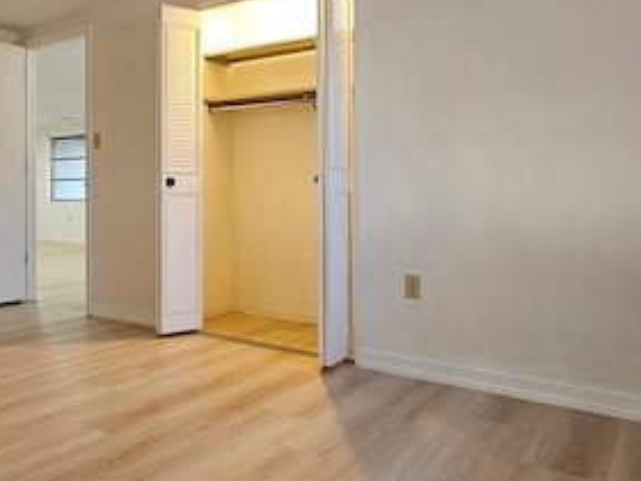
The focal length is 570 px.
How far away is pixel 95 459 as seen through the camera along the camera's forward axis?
6.08 ft

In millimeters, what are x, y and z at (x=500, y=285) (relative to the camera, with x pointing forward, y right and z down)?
(2854, 759, 185)

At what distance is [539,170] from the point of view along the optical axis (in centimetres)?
275

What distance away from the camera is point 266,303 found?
166 inches

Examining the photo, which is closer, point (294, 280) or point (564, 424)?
point (564, 424)

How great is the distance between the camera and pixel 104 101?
387cm

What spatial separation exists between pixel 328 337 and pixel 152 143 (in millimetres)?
1797

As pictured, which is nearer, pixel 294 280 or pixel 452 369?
pixel 452 369

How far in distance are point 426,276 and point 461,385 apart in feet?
1.70

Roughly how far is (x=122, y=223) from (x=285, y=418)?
2.15m

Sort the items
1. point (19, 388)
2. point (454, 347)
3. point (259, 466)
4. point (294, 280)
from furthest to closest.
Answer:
1. point (294, 280)
2. point (454, 347)
3. point (19, 388)
4. point (259, 466)

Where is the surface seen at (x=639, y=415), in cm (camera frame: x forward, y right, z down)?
(264, 118, 66)

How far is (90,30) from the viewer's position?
12.7 ft

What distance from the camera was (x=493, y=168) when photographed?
283cm

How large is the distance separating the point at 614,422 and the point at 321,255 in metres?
1.32

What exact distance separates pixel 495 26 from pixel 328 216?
1146mm

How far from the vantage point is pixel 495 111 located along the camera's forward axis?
2.81 metres

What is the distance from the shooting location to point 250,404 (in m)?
2.47

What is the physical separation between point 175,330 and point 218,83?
1794 millimetres

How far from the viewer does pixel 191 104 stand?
359 cm

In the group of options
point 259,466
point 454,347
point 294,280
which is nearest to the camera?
point 259,466

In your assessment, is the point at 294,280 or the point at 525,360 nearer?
the point at 525,360

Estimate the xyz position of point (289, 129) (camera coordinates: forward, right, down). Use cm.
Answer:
(398, -24, -78)
